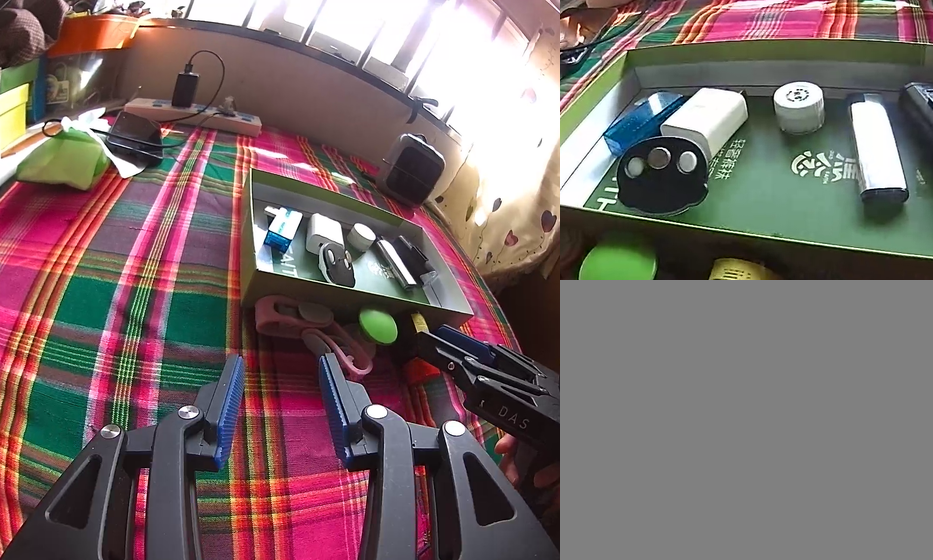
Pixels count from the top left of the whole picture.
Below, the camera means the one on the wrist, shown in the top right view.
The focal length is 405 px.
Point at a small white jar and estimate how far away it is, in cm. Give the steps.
Pixel: (798, 105)
Opposite edges: (774, 111), (824, 106)
Size in the image = √((824 - 774)² + (111 - 106)²) = 50 px
Actual size ≈ 2.7 cm
Depth = focal length · actual size / size in the image = 405 · 2.7 / 50 = 21.9 cm
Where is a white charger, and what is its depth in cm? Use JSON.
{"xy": [709, 126], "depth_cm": 20.6}
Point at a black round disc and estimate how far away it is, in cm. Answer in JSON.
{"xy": [662, 176], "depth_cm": 19.1}
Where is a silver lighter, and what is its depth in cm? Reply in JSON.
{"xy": [878, 155], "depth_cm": 18.2}
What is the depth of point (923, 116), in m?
0.185
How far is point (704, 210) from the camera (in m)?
0.194
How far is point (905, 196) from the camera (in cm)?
17.0
